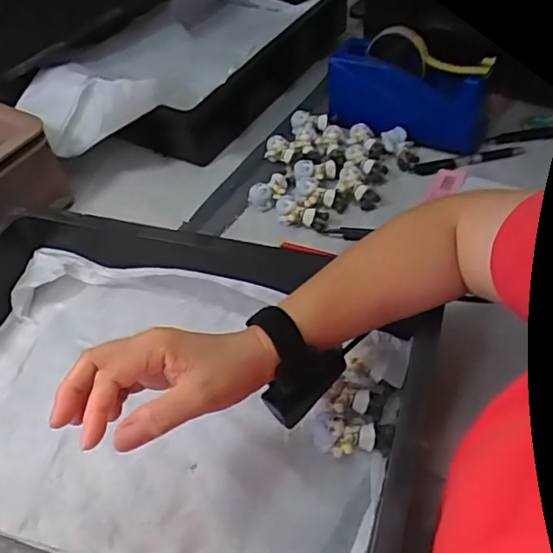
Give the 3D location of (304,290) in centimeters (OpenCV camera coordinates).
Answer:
(2.0, 1.0, 41.0)

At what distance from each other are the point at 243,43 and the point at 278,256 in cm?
43.0

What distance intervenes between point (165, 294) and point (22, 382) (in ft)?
0.513

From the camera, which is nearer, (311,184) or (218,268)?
(218,268)

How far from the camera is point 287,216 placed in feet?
2.009

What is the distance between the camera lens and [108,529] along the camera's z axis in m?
0.437

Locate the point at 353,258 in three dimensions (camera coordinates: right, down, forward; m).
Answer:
(0.056, -0.013, 0.417)

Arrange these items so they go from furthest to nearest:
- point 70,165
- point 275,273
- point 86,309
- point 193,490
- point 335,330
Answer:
point 70,165, point 86,309, point 275,273, point 193,490, point 335,330

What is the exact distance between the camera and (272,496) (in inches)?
17.65

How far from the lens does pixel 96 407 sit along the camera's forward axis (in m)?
0.343

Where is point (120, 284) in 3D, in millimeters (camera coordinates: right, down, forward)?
(-160, 8, 587)

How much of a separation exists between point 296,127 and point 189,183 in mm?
147

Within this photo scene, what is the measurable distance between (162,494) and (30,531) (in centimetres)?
10.2

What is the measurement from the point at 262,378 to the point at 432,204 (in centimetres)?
18.0

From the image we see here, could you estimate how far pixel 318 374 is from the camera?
1.445ft

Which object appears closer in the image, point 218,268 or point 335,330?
point 335,330

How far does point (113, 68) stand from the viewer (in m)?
0.703

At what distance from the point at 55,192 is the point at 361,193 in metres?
0.360

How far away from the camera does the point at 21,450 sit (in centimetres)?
50.2

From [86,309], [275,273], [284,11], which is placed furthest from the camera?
[284,11]

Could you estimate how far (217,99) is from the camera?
634 millimetres

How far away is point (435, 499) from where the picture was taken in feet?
1.471

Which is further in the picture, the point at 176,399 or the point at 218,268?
the point at 218,268
